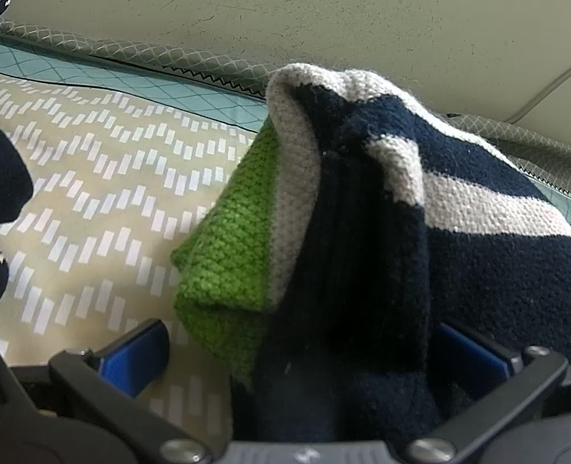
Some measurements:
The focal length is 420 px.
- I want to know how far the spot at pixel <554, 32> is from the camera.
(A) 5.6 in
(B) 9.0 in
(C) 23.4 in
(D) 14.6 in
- (D) 14.6 in
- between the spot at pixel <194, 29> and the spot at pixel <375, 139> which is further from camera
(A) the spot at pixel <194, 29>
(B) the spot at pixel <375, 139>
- (A) the spot at pixel <194, 29>
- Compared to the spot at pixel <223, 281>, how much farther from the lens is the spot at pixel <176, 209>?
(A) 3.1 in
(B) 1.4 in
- (A) 3.1 in
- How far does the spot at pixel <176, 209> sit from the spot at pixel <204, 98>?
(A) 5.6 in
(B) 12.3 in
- (A) 5.6 in
